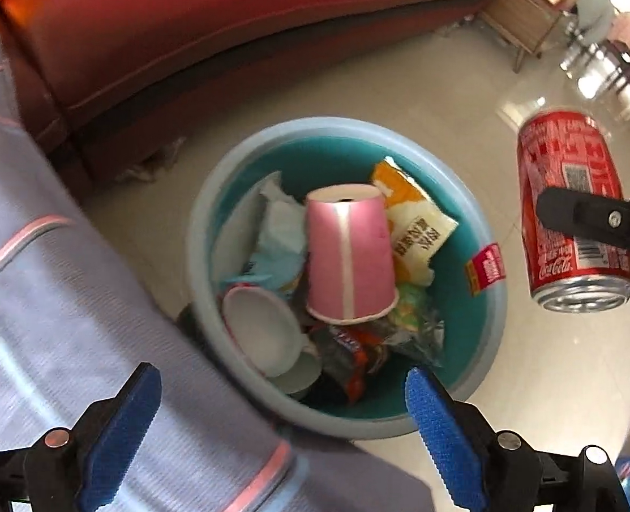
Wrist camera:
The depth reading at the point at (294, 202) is 28 centimeters.
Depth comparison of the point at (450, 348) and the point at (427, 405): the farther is the point at (450, 348).
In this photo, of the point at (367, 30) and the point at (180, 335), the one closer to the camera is the point at (180, 335).
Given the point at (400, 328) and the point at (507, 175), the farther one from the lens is the point at (507, 175).
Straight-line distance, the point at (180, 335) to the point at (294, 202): 16 centimeters.
